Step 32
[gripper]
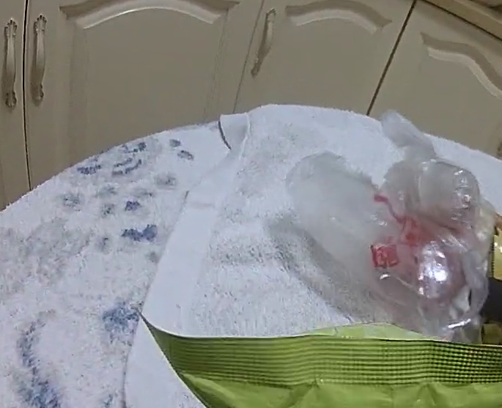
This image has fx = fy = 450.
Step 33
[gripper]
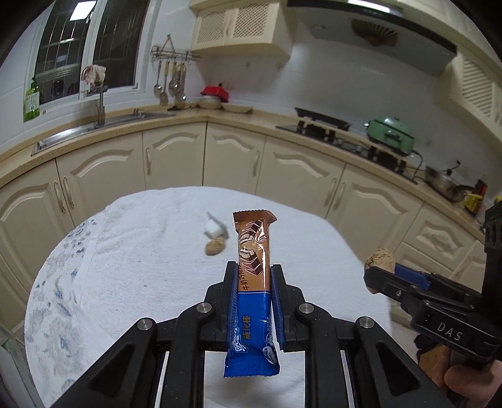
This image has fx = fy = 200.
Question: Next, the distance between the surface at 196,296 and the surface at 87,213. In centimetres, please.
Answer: 71.0 cm

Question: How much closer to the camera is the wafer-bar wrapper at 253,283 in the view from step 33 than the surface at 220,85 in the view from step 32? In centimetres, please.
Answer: 65.6 cm

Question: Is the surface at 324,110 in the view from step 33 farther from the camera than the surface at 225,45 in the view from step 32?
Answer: yes

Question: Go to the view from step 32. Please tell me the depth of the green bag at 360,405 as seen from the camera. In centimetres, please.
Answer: 6.1 cm

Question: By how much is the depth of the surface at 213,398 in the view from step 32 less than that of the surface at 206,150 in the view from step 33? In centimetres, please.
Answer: 99.8 cm

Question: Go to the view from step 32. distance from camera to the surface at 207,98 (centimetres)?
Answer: 75.4 cm

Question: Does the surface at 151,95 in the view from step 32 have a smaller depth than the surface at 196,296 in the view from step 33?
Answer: no

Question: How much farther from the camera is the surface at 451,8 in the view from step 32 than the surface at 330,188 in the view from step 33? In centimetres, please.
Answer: 16.2 cm

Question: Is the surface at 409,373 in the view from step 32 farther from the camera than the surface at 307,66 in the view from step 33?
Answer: no

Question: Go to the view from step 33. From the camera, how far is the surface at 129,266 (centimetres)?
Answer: 18.6 cm

